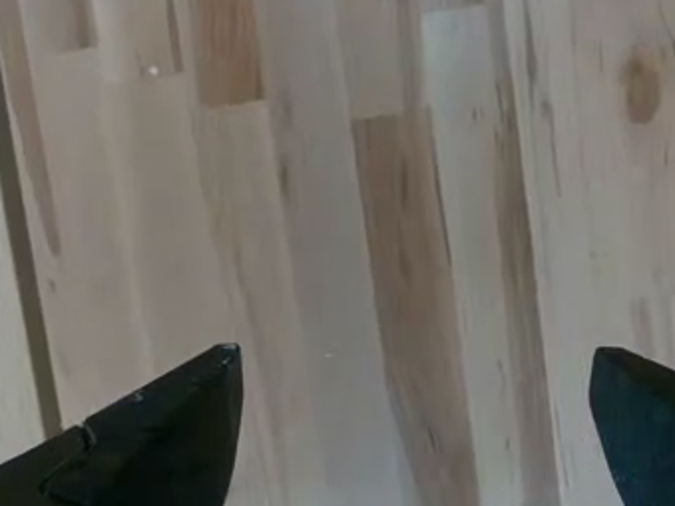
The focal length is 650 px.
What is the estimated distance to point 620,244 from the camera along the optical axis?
0.34 m

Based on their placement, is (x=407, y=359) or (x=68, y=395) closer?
(x=407, y=359)

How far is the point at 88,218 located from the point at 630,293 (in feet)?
1.00

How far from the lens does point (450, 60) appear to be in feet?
1.13

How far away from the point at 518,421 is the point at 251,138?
21.6 cm

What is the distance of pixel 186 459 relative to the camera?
0.267ft

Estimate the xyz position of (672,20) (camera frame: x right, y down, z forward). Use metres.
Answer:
(0.172, -0.119, 0.328)

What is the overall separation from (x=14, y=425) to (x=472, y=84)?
0.873 feet

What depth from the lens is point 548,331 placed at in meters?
0.35

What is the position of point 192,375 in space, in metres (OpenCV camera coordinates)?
(-0.021, 0.018, 0.093)

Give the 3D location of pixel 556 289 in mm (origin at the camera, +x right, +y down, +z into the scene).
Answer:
(119, 20, 345)

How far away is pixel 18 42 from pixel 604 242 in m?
0.35

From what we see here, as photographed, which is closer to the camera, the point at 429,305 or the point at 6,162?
the point at 6,162

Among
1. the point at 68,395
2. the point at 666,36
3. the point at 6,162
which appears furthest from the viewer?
the point at 68,395

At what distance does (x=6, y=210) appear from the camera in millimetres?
230

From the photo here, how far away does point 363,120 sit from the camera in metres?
0.35

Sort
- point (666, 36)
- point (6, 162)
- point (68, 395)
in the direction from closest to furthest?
point (6, 162) < point (666, 36) < point (68, 395)

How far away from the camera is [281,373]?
0.37 metres

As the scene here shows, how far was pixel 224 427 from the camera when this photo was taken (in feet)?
0.32

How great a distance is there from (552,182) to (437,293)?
86 mm

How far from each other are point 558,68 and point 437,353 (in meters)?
0.17

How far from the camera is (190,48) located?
364 mm
